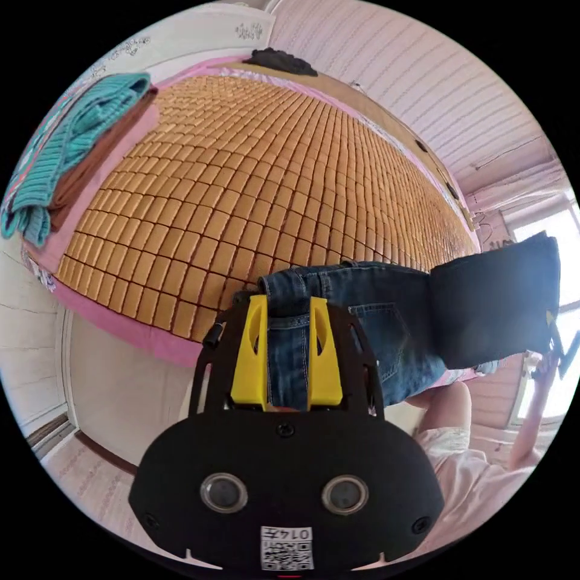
In three-dimensional space, how far apart are the spot at pixel <145, 320> and the spot at pixel <251, 203>? approximately 207mm
How far back from the lens is the spot at pixel <351, 186>? approximately 309mm
From the camera, how far is the spot at pixel <252, 432>? approximately 44mm
Pick the farther one: the spot at pixel <354, 237> or the spot at pixel <145, 320>. the spot at pixel <354, 237>
Depth reading at the spot at pixel <385, 260>? approximately 306mm
Would the spot at pixel <251, 203> be farther from the viewpoint than the spot at pixel <168, 275>? yes
How far does the spot at pixel <385, 260> sit from the spot at pixel <168, 275>? approximately 363mm
